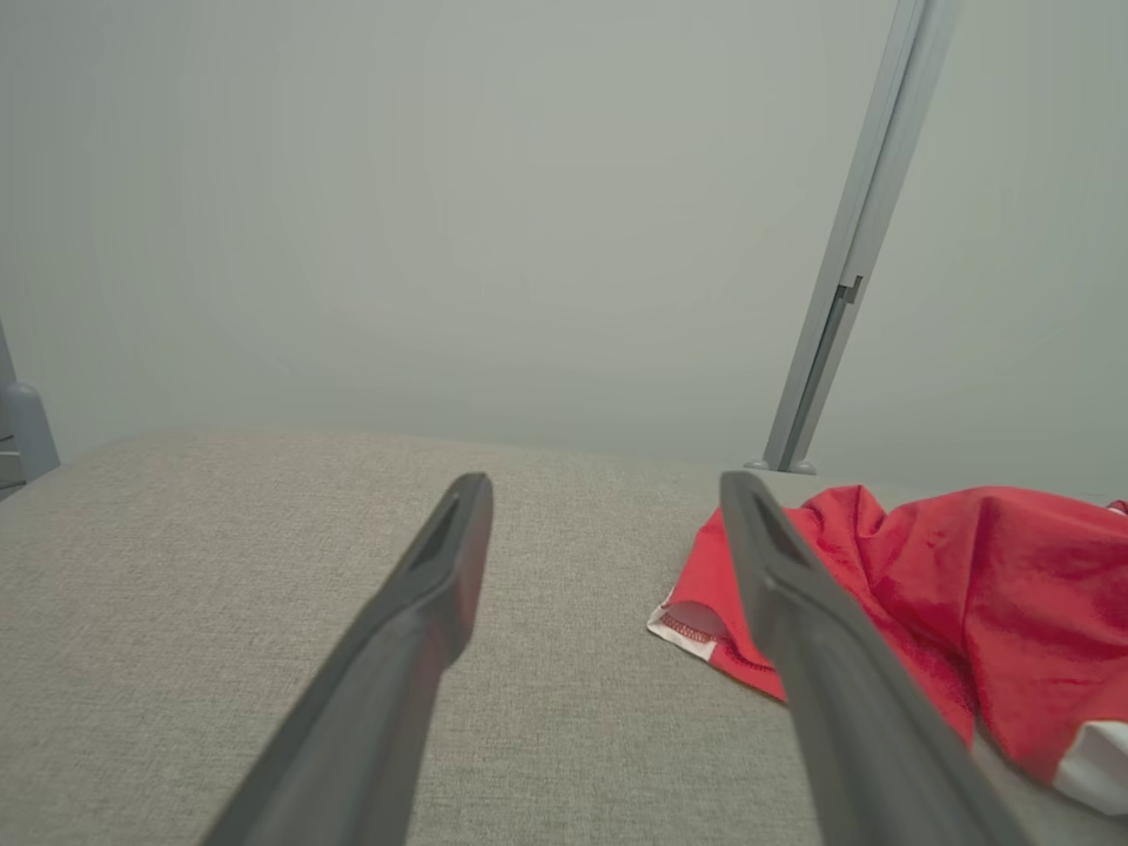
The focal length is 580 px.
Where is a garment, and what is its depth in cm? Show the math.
Location: (1069, 620)
Endpoints: (1026, 769), (1101, 507)
Size in pixels = sqrt((1101 - 1026)^2 + (769 - 507)^2) = 273 px
Actual size ≈ 11.6 cm
Depth = focal length * actual size / size in pixels = 580 * 11.6 / 273 = 24.6 cm
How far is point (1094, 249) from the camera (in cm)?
70.2
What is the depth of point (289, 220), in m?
0.616
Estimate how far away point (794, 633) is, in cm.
7.3
